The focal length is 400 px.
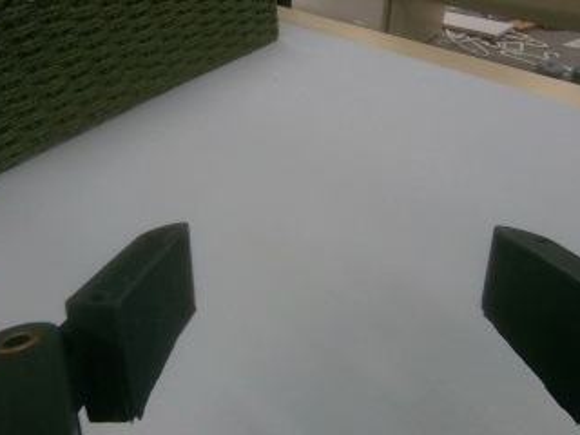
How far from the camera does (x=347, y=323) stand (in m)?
0.227

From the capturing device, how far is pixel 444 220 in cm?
27.9

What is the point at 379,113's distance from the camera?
383 millimetres

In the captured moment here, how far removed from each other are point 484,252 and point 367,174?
10.8 cm

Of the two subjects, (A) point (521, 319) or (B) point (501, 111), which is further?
(B) point (501, 111)

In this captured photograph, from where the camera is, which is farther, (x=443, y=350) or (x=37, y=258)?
(x=37, y=258)

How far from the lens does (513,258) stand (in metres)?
0.088

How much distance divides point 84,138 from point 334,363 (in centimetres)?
30.8

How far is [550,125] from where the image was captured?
35.6 cm

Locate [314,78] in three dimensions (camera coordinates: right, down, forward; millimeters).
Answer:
(28, -154, 438)

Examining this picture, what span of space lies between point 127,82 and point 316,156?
0.204 meters

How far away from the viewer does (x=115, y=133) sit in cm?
37.6

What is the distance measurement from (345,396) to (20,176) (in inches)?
12.35

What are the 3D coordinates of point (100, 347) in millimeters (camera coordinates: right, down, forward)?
(-32, 22, 68)

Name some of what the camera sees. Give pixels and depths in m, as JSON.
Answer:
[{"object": "basket", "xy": [100, 73], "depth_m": 0.364}]

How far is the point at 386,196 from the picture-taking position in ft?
0.985

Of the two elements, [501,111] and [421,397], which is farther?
[501,111]

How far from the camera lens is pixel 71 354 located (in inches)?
2.69
